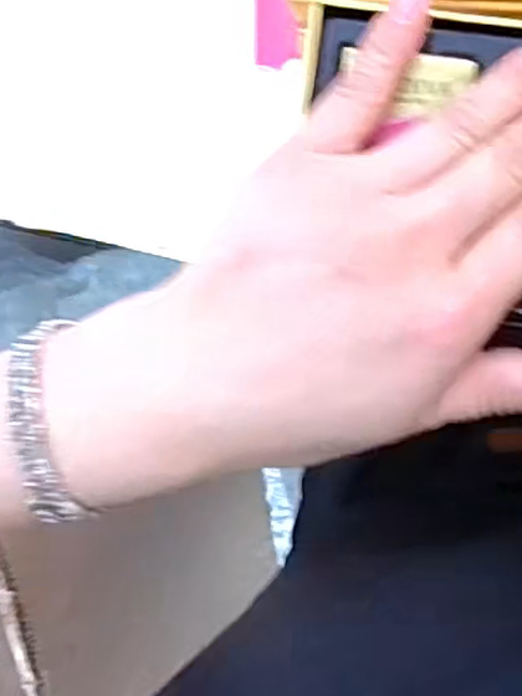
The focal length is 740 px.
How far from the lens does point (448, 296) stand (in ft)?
0.606

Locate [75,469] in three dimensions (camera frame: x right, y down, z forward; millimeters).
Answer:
(-47, 32, 206)

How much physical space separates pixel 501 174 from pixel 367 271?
47 millimetres

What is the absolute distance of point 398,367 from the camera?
190mm

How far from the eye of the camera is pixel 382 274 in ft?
0.607

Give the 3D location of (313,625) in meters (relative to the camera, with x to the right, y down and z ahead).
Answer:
(0.018, 0.088, 0.232)

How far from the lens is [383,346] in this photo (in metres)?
0.188

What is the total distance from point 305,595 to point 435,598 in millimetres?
44

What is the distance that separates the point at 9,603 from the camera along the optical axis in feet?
1.221

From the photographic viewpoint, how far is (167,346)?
20.4 centimetres

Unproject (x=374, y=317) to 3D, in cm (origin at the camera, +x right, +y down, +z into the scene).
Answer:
(3.0, -0.7, 18.6)

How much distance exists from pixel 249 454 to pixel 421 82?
119mm

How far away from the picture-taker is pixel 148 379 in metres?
0.204

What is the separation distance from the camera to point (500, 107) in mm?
197

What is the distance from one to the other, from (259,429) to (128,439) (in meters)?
0.035

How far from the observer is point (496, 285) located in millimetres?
188
